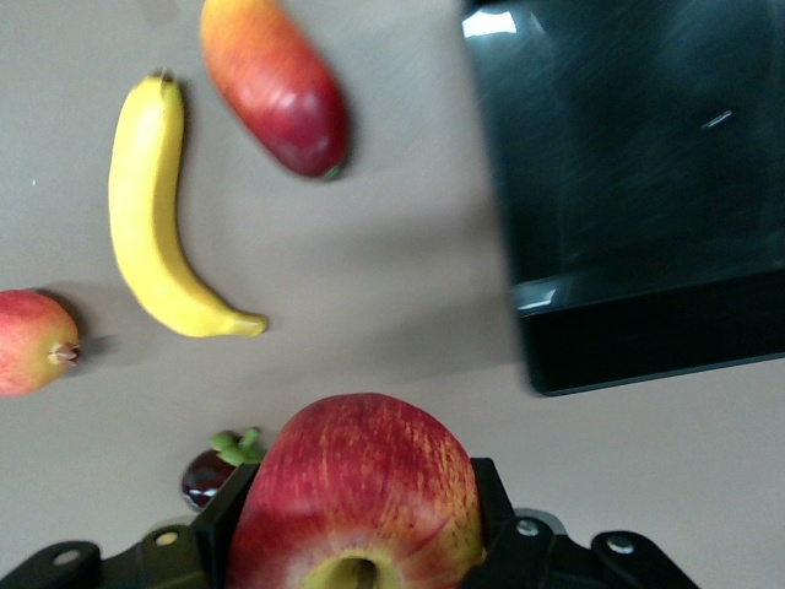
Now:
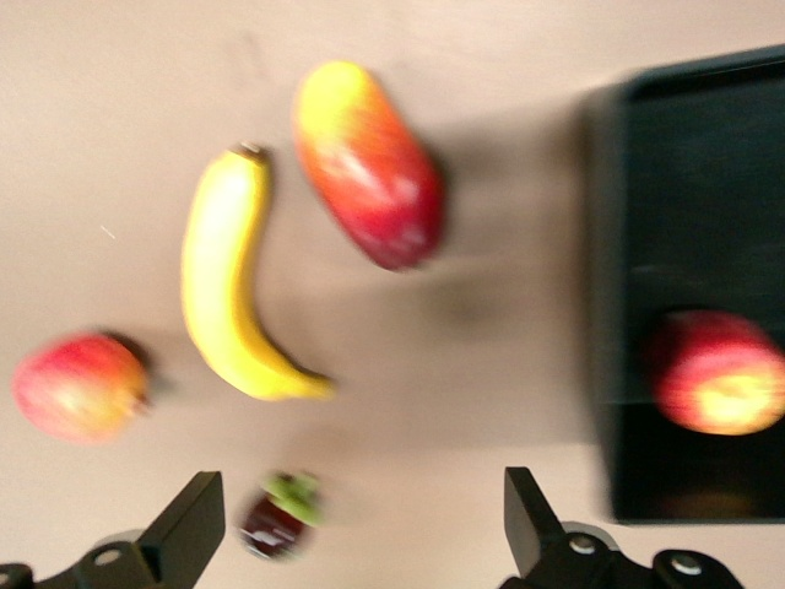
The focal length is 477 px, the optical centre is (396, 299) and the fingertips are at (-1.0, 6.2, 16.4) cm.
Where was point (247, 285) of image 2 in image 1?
[169, 215]
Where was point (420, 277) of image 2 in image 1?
[336, 195]
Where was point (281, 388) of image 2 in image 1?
[215, 325]
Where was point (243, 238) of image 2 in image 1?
[160, 162]
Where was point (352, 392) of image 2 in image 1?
[287, 329]
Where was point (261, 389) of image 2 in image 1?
[194, 326]
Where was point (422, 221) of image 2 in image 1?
[325, 122]
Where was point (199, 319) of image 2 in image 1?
[125, 253]
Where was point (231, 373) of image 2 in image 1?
[162, 312]
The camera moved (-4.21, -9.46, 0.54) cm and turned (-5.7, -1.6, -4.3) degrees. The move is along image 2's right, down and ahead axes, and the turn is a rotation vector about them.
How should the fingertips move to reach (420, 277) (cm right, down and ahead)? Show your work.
In image 1: (336, 195)
Lens distortion: small
Without the rotation = (336, 195) rotated by (5.7, 1.6, 4.3) degrees = (358, 141)
Shift in y = 141 - 277 = -136 px
Pixels from centre = 141 - 299 = -158 px
Depth = (focal length · move down - pixels from centre · move ahead) / shift = (477 · (-9.46) - (-158) · 0.54) / (-136) = (-4512.42 - (-85.32)) / (-136) = -4427.1 / (-136) = 32.6 cm
Right of the camera = (x - centre x) · depth / focal length = (420 - 396) · 32.6 / 477 = 1.6 cm
Down from the camera = (y - centre y) · depth / focal length = (277 - 299) · 32.6 / 477 = -1.5 cm
From the fingertips = (right, down, depth) - fingertips = (1.6, -1.5, 32.6) - (-1.0, 6.2, 16.4) = (2.6, -7.7, 16.2) cm
Between the fingers? no
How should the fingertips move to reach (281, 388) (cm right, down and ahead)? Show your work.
In image 1: (215, 325)
Lens distortion: small
Without the rotation = (215, 325) rotated by (5.7, 1.6, 4.3) degrees = (230, 264)
Shift in y = 264 - 388 = -124 px
Pixels from centre = 264 - 299 = -35 px
Depth = (focal length · move down - pixels from centre · move ahead) / shift = (477 · (-9.46) - (-35) · 0.54) / (-124) = (-4512.42 - (-18.9)) / (-124) = -4493.52 / (-124) = 36.2 cm
Right of the camera = (x - centre x) · depth / focal length = (281 - 396) · 36.2 / 477 = -8.7 cm
Down from the camera = (y - centre y) · depth / focal length = (388 - 299) · 36.2 / 477 = 6.8 cm
From the fingertips = (right, down, depth) - fingertips = (-8.7, 6.8, 36.2) - (-1.0, 6.2, 16.4) = (-7.7, 0.6, 19.8) cm
Between the fingers? no
